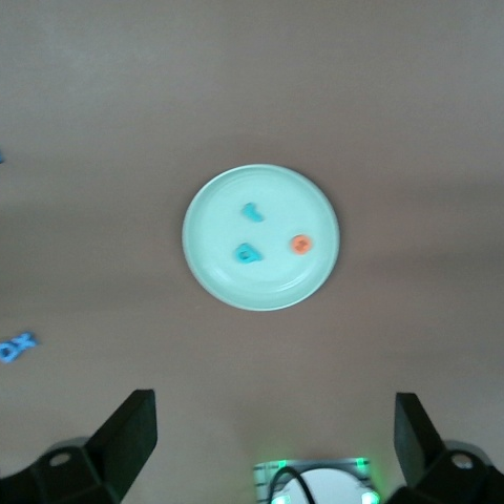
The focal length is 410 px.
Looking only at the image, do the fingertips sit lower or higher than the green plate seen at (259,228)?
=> lower
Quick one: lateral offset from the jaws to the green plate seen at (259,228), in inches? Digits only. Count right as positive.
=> -1.8
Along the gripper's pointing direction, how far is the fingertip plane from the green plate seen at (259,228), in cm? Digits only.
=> 38.6
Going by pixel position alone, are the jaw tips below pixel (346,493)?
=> no
